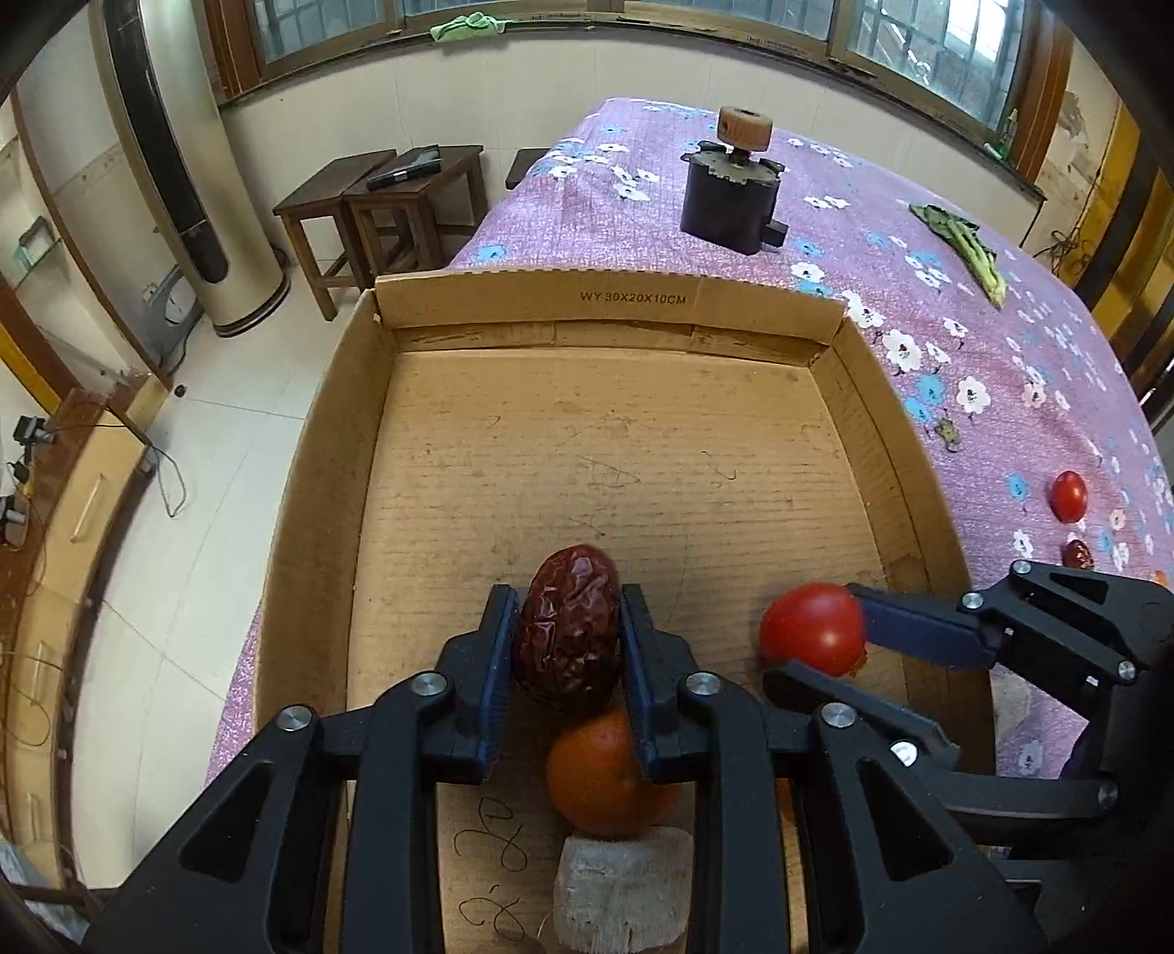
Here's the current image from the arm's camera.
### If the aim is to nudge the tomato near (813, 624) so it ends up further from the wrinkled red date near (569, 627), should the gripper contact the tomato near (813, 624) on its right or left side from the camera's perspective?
left

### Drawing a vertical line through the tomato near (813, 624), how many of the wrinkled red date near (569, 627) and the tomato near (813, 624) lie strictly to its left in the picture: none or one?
one

